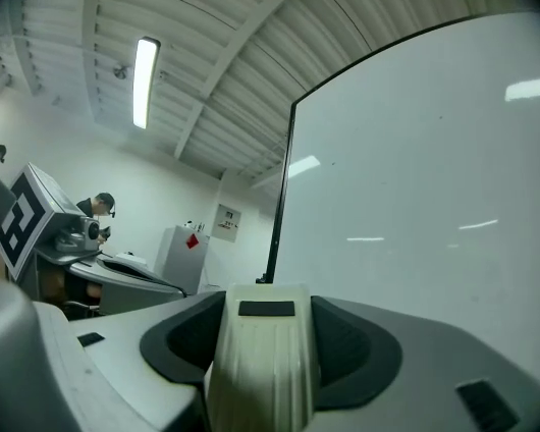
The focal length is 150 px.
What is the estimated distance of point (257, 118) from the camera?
5.720 feet

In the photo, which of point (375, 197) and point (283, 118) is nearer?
point (375, 197)

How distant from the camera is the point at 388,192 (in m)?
0.155

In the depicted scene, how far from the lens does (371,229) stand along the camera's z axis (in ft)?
0.521

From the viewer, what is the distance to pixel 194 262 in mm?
1819

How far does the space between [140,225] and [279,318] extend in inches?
102.56

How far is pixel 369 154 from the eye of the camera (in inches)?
7.48

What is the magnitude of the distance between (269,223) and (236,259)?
3.393ft

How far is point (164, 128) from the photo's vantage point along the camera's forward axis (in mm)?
1939

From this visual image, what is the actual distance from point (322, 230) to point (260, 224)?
2.879 meters

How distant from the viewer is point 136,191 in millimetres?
1869

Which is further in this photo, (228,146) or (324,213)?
(228,146)

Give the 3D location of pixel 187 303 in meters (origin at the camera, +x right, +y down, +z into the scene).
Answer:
(-0.046, 0.049, 0.073)

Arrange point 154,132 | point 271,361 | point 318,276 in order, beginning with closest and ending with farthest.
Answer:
point 271,361, point 318,276, point 154,132

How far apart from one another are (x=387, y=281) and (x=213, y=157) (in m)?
2.909

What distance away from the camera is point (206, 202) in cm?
258.7

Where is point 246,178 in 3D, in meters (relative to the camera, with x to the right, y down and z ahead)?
(-0.487, -0.758, 3.061)

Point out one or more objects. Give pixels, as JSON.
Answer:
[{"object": "eraser", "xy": [258, 379]}]
